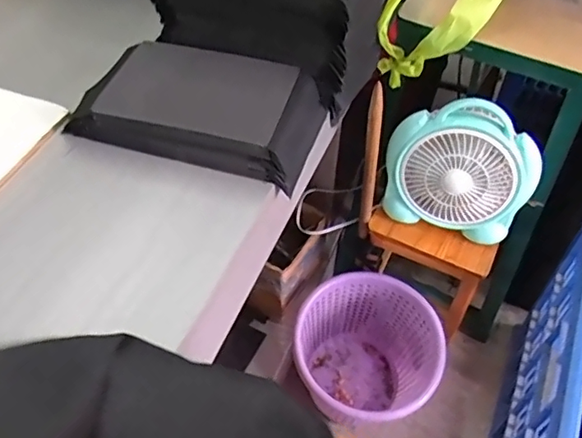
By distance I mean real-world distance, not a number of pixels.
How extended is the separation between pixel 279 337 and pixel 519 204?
0.502 meters

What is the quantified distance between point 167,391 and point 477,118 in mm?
674

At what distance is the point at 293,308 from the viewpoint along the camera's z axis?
1.146 m

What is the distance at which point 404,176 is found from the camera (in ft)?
3.092

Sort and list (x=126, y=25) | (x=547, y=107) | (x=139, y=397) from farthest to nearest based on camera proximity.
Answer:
(x=547, y=107) → (x=126, y=25) → (x=139, y=397)

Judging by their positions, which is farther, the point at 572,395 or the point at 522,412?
the point at 522,412

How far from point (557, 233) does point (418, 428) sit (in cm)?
50.5

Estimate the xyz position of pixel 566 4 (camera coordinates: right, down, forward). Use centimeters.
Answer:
(44.4, -34.5, 89.3)

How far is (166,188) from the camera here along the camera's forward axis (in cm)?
64.3

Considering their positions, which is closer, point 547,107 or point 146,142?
point 146,142

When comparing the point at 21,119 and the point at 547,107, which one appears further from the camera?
the point at 547,107

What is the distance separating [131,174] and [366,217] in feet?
1.564

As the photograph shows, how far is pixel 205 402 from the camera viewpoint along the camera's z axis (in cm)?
34.8

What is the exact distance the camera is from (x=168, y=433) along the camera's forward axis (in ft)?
1.108

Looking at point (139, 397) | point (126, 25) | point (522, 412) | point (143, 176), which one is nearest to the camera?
point (139, 397)

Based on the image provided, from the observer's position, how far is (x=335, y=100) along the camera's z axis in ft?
2.411

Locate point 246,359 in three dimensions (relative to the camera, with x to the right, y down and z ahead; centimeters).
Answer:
(-8.2, 25.8, 102.1)

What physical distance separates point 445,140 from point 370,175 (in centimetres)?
13.8

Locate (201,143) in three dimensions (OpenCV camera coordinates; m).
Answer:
(-0.103, -0.087, 0.639)

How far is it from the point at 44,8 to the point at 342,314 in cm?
77.3

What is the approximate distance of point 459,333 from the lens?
4.267ft

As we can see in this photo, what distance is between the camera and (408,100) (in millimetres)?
1234

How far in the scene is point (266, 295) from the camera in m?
1.099
